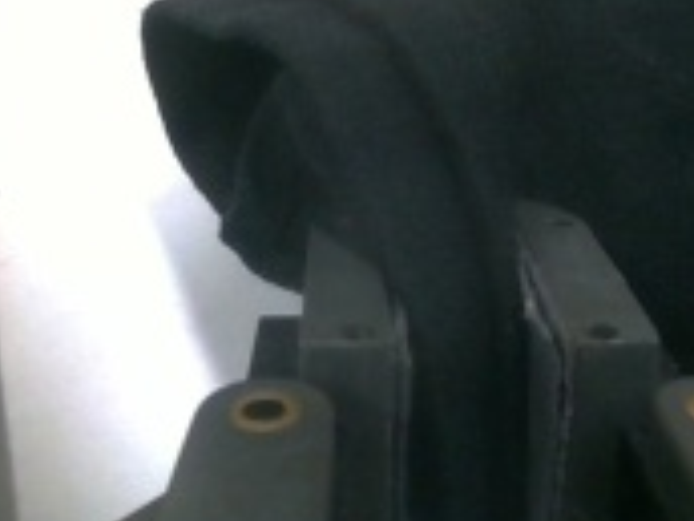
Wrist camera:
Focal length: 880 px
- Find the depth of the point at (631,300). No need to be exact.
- About 8 centimetres.
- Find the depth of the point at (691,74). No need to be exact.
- About 16 centimetres.
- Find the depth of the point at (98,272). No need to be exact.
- About 16 centimetres.
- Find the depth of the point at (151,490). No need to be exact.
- About 13 centimetres.
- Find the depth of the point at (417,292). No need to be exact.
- About 9 centimetres.
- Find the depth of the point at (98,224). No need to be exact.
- About 16 centimetres.
